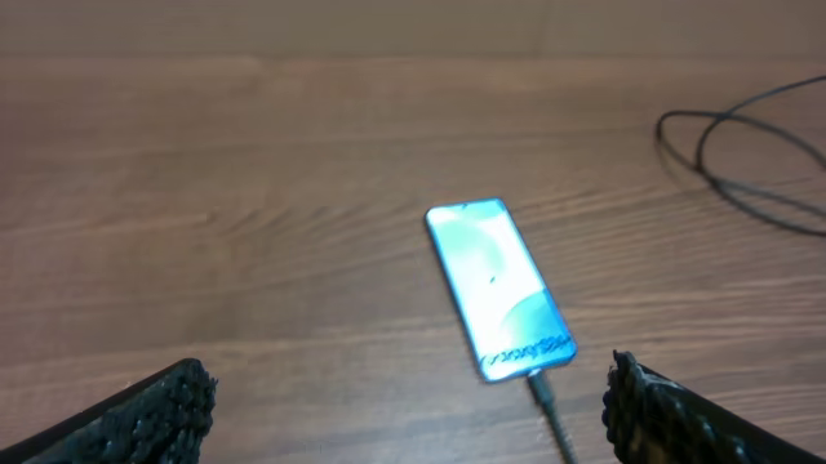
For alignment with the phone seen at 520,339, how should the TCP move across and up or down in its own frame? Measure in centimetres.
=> It's 7.8 cm right and 13.4 cm down in the gripper's frame.
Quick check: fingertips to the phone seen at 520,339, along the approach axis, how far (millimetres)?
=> Still 171 mm.
